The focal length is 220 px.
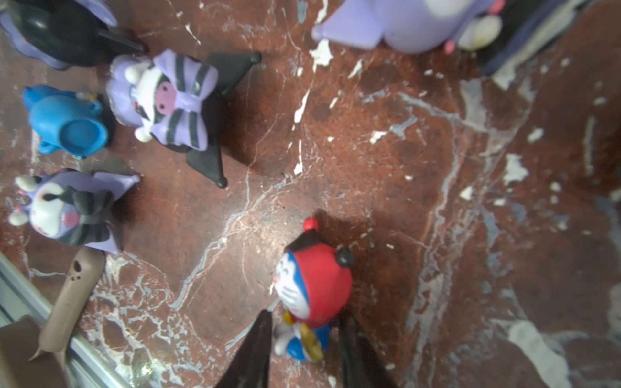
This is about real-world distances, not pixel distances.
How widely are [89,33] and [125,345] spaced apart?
17.7 centimetres

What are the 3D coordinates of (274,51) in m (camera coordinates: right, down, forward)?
(-0.013, -0.062, 0.100)

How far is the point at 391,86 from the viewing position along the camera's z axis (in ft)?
0.279

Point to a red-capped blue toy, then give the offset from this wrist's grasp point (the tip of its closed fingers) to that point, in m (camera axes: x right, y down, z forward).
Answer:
[316,285], offset (0.006, -0.023, -0.023)

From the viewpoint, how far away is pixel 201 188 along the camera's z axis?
0.388 ft

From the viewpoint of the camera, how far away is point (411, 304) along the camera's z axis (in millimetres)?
88

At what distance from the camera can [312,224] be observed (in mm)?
92

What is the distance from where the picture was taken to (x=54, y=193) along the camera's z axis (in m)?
0.110

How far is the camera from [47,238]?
170mm

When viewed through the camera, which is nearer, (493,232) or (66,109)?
(493,232)

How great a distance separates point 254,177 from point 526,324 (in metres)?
0.118

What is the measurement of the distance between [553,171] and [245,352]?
114 millimetres

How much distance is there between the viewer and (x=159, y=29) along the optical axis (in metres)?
0.121

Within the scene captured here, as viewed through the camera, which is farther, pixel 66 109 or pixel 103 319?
pixel 103 319

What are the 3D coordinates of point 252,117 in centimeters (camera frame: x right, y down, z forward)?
(-2.4, -3.5, 10.5)

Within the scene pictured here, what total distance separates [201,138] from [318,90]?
0.052m

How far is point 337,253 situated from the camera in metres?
0.076
